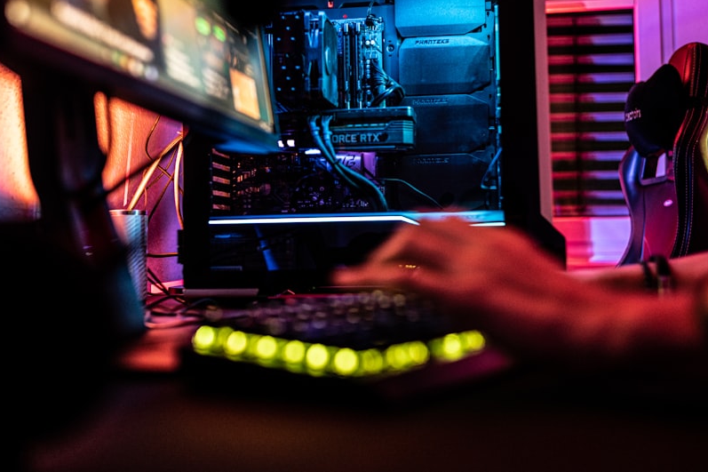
(1) I'm trying to figure out if the monitor stand at x=76, y=188 or the chair backrest at x=674, y=162 is closer to the camera. Which? Use a full sentence.
Solution: Comparing the monitor stand at x=76, y=188 and the chair backrest at x=674, y=162, the smaller distance from the camera belongs to the monitor stand.
(2) distance from camera to the keyboard at x=339, y=338? Use a full sentence.
Solution: The depth of the keyboard at x=339, y=338 is 23.2 in.
